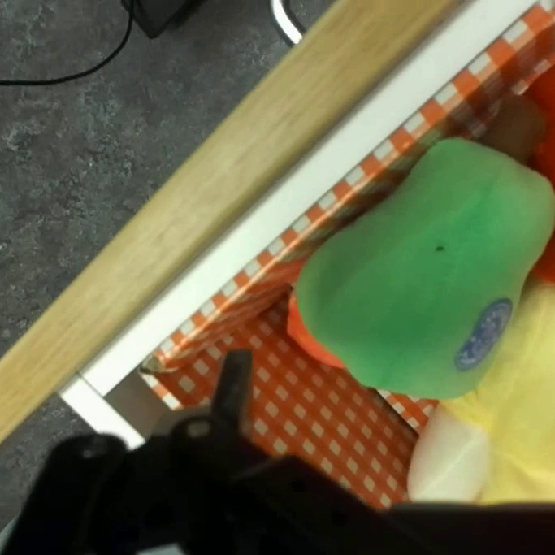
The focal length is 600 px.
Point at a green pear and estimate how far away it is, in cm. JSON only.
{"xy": [422, 268], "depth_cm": 16.6}
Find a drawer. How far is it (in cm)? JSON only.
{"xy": [182, 219], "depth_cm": 15.4}
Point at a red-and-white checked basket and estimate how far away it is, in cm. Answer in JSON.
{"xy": [328, 414], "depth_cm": 25.9}
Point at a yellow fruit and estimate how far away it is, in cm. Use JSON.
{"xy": [536, 414], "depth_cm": 22.4}
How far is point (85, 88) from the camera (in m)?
1.05
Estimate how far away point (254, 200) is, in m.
0.17
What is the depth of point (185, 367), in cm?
21.8
